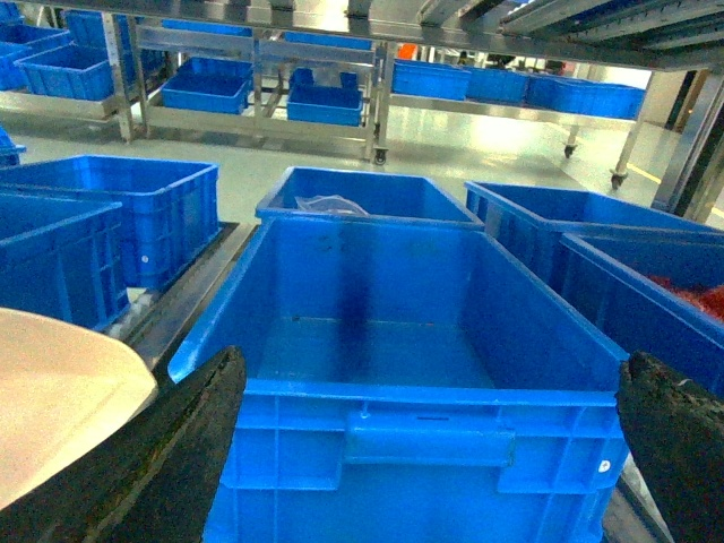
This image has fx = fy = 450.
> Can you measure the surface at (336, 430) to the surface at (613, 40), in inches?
Approx. 41.1 in.
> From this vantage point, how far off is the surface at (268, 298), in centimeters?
Approx. 62.1 cm.
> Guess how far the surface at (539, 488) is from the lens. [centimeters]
Approx. 31.3 cm.
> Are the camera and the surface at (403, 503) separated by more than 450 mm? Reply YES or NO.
NO.
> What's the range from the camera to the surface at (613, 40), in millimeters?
Approx. 946 mm.
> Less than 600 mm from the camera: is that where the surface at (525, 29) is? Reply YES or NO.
NO.
